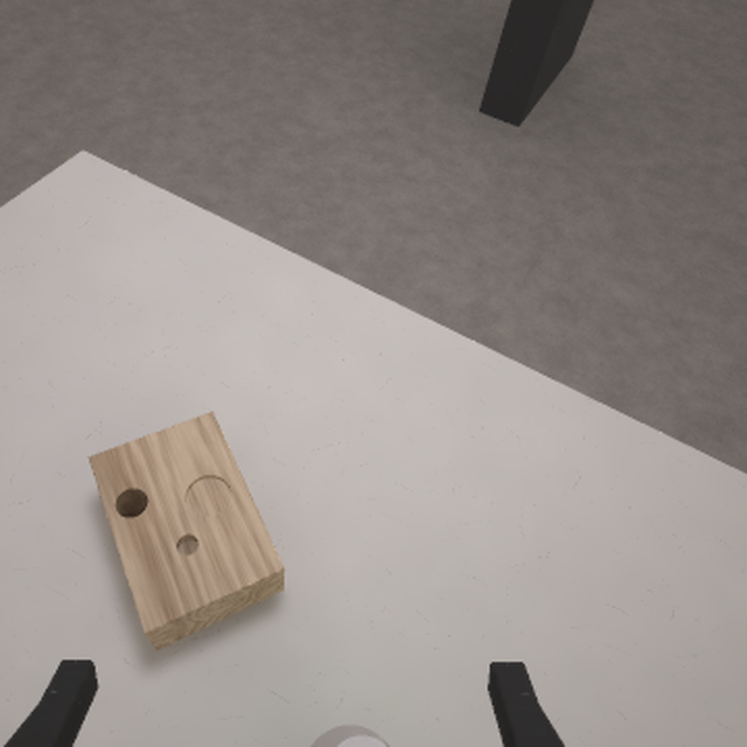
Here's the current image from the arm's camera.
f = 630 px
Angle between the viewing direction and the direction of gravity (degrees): 36
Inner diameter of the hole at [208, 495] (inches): 1.1
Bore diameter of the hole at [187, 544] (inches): 0.5
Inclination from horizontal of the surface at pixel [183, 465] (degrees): 0
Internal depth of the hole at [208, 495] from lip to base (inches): 0.2
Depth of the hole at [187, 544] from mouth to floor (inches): 0.4
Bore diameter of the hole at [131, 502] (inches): 0.8
